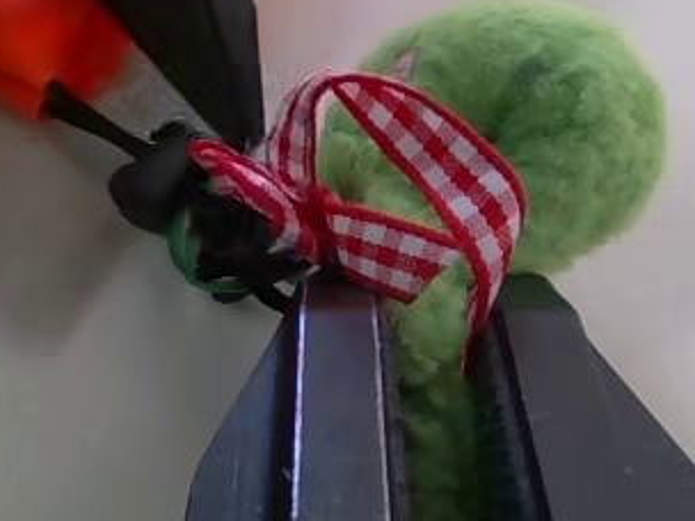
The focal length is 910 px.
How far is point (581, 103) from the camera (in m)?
0.09
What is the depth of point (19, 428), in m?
0.11
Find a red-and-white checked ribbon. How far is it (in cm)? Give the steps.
Location: (389, 252)
Endpoints: (324, 264), (406, 85)
Size in pixels = sqrt((406 - 324)**2 + (264 - 85)**2) = 197 px
Real size ~ 1.9 cm
Distance from the camera = focal length * real size / size in pixels = 910 * 1.9 / 197 = 8.8 cm
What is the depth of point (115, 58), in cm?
13.7
